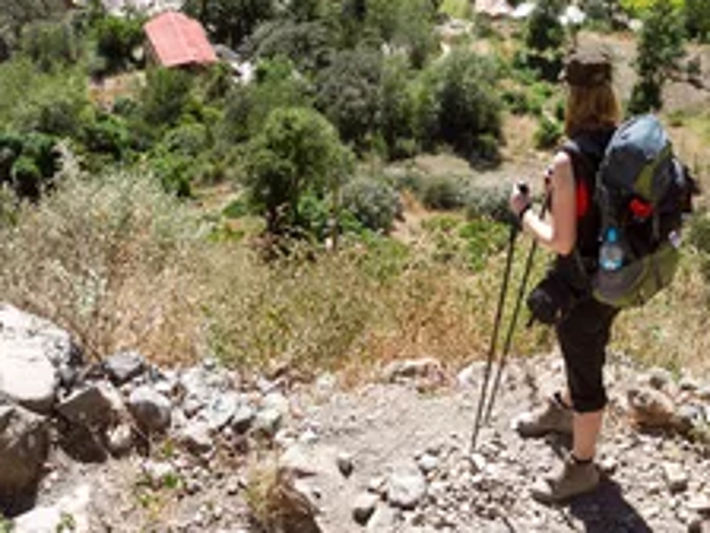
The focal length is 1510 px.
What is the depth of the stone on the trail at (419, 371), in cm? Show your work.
Edge pixels: (384, 373), (445, 373)
Physical span ≈ 23.0 cm
Span in pixels = 445 − 384 = 61 px
Depth = focal length × physical span ÷ span in pixels = 1510 × 23.0 ÷ 61 = 569.3 cm
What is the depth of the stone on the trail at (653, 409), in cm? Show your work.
Edge pixels: (631, 417), (686, 417)
Physical span ≈ 18.5 cm
Span in pixels = 686 − 631 = 55 px
Depth = focal length × physical span ÷ span in pixels = 1510 × 18.5 ÷ 55 = 507.9 cm
